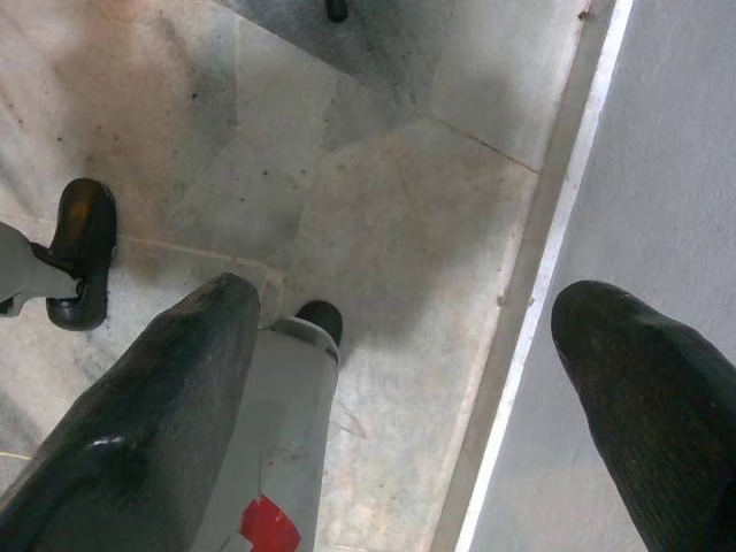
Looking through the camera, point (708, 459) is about 6.0 cm away.
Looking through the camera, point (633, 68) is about 49.3 cm away.
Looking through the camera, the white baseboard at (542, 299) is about 54.6 cm away.
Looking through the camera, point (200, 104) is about 59.9 cm away.
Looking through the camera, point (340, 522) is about 64.7 cm away.
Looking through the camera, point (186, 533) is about 6.9 cm away.
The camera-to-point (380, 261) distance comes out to 62.0 cm.
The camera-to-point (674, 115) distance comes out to 40.5 cm.
